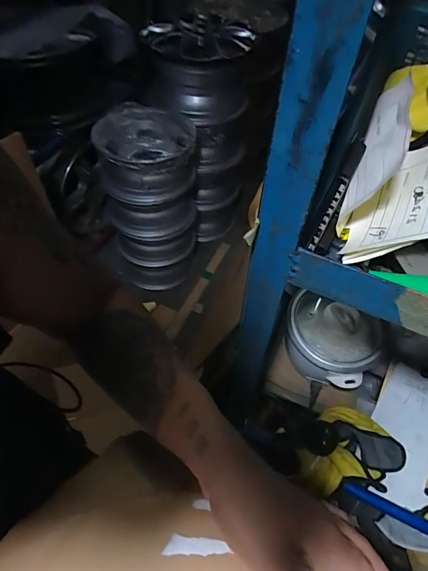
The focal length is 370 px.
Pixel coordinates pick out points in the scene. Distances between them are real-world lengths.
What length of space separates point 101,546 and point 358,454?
0.64m

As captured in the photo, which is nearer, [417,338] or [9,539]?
[9,539]

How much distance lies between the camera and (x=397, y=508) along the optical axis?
72.7cm

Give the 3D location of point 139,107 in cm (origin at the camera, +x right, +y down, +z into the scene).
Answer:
(-32.6, -77.4, 162.7)

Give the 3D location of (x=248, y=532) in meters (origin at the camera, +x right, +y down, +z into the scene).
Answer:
(0.023, 0.165, 0.249)

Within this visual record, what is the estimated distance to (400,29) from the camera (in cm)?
45.6

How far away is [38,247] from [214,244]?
1.93 meters

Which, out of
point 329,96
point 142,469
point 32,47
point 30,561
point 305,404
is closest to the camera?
point 329,96

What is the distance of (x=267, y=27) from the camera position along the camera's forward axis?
209.5 cm

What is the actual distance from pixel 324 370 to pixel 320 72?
59.7 centimetres

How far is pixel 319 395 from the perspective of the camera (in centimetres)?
85.5

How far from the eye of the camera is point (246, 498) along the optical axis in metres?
0.26

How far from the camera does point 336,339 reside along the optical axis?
0.75m

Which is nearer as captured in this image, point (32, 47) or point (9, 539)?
point (9, 539)

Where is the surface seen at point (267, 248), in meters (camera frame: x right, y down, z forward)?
(0.052, -0.036, 0.367)

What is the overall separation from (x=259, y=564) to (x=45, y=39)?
6.040 ft

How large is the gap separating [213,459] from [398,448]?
2.176 feet

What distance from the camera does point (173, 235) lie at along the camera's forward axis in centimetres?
167.1

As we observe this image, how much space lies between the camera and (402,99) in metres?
0.39

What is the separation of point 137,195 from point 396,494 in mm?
1294

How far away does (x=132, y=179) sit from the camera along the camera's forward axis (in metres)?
1.49

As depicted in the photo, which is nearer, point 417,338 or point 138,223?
point 417,338

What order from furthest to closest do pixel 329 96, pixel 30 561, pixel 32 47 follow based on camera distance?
pixel 32 47
pixel 30 561
pixel 329 96
